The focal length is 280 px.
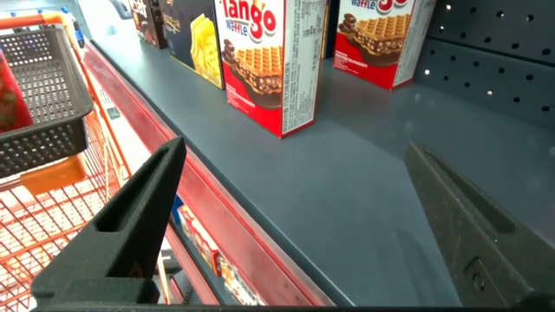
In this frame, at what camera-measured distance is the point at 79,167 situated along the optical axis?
0.477 metres

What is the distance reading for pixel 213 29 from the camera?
357mm
